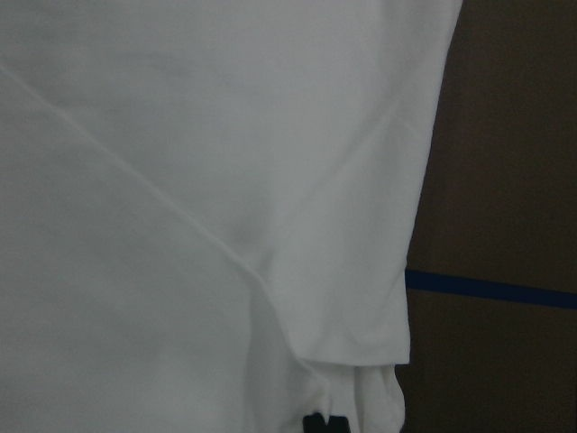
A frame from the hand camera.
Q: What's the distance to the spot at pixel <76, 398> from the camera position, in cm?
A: ~16.3 cm
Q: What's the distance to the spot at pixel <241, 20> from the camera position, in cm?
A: ~20.6 cm
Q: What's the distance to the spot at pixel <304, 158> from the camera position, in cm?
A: ~20.9 cm
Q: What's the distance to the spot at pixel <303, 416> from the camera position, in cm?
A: ~17.9 cm
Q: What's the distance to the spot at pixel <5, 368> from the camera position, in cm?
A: ~15.5 cm
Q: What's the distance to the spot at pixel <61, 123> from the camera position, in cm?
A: ~17.1 cm
